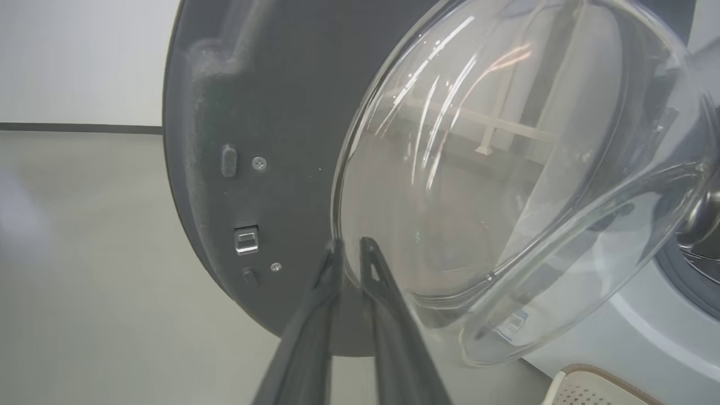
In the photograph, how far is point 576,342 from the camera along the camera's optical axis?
18.86 inches

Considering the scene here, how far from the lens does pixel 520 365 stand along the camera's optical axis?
531 mm

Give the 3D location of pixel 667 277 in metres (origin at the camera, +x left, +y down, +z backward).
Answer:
(-0.419, 0.112, -0.357)

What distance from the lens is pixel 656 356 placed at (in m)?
0.386

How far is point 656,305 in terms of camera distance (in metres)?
0.368

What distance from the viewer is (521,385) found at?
0.499 m

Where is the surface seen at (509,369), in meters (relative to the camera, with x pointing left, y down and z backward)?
(-0.288, 0.336, -0.523)

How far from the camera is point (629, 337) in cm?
40.8

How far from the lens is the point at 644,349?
397mm

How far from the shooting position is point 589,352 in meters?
0.466

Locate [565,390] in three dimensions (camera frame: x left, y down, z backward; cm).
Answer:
(-35.0, 33.2, -45.5)

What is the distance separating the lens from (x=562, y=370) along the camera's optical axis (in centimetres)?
49.4
